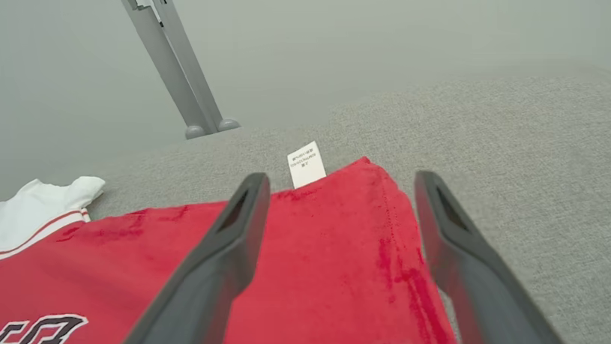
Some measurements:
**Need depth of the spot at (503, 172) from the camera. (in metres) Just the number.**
0.268

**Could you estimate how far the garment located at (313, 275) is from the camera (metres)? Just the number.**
0.230

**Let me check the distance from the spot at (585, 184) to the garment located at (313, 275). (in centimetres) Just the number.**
19.6

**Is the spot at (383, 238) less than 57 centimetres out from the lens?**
Yes.

